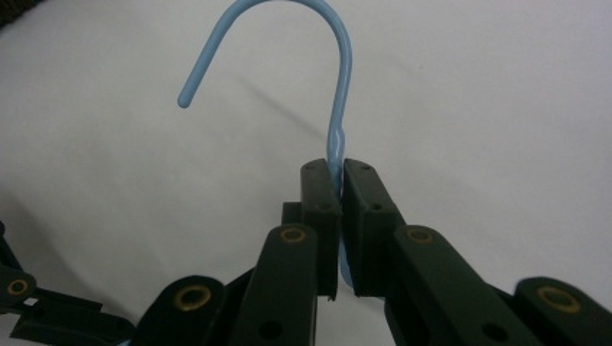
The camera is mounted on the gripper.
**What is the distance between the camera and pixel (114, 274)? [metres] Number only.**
0.152

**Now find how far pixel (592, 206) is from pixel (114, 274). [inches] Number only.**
9.1

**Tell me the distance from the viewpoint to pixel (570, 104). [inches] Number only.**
6.2

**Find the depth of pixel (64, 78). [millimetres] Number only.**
183

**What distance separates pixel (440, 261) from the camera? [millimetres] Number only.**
64

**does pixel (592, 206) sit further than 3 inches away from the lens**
Yes.

